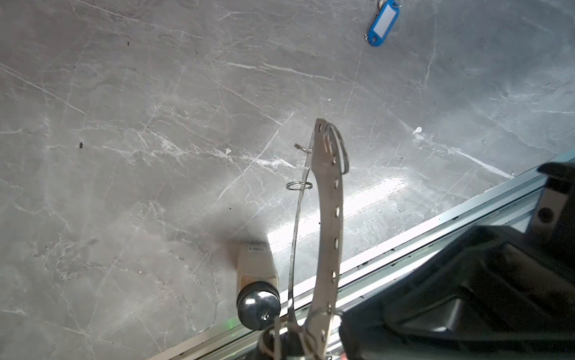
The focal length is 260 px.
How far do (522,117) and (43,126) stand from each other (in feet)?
1.969

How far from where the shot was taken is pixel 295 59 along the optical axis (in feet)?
1.036

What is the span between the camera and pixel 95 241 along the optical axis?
1.011 feet

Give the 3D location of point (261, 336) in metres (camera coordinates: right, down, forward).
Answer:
(-0.009, 0.049, 0.086)

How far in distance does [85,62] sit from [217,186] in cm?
18.2

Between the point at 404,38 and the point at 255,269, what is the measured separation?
310 millimetres

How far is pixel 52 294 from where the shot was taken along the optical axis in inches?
12.14

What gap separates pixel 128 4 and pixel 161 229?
0.755 feet

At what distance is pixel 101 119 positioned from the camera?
28.9 cm

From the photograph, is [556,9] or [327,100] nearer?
[327,100]

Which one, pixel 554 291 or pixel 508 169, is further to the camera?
pixel 508 169

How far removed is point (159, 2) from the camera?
0.283m

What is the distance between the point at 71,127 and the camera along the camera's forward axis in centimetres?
28.5

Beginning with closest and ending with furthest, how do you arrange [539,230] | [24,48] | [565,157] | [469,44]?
[539,230] → [24,48] → [469,44] → [565,157]

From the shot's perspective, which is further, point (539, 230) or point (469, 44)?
point (469, 44)

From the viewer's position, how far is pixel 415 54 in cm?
34.1

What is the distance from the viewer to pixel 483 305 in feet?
0.350

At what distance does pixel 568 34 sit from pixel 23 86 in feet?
2.167

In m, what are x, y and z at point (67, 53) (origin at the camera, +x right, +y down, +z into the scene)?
(-0.229, -0.122, 0.275)

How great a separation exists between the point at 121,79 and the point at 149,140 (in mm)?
64

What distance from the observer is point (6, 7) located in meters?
0.260

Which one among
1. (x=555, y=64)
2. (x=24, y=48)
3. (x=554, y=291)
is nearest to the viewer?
(x=554, y=291)

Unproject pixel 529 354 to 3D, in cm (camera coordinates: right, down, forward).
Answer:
(6.4, 4.4, 7.0)
